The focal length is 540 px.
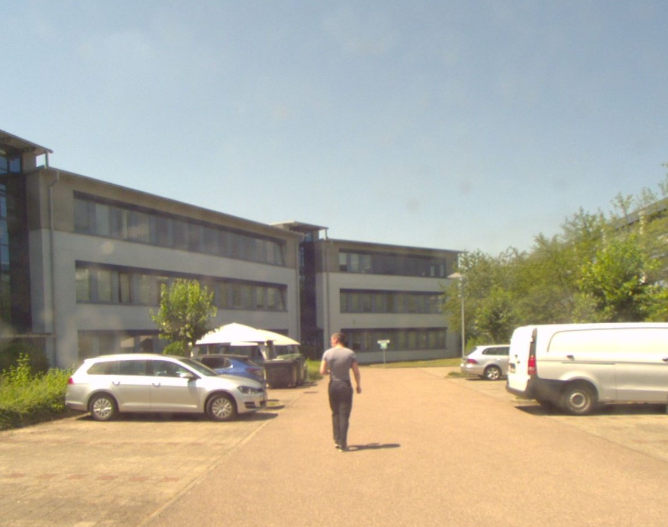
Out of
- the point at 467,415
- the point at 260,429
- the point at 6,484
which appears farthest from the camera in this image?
the point at 467,415

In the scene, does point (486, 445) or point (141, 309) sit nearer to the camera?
point (486, 445)

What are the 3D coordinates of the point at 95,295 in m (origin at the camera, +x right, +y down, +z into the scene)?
(-11.49, 1.52, 25.04)

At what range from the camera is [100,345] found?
24.9 meters

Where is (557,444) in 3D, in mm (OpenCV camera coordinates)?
(3548, 2907, 8543)

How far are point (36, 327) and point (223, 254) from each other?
1307 centimetres

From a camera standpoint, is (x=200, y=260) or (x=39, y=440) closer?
(x=39, y=440)

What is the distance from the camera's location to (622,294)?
42.7 ft

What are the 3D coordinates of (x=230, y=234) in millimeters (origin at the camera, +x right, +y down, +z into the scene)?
(-6645, -1724, 34226)

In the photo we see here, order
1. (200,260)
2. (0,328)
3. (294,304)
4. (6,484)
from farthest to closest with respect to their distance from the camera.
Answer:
(294,304) > (200,260) > (0,328) > (6,484)

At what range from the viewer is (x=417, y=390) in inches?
744

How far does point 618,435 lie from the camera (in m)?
9.30

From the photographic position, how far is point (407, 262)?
48.2 m

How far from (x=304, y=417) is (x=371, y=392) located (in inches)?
252

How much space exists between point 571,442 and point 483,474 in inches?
111

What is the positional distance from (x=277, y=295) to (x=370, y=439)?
96.0 feet

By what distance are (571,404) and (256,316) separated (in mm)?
26539

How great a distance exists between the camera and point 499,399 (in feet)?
50.8

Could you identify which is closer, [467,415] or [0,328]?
[467,415]

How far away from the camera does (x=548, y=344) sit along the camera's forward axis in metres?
11.1

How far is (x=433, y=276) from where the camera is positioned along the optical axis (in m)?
49.7

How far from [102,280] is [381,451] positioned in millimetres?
21190

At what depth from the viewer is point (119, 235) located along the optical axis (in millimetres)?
29304
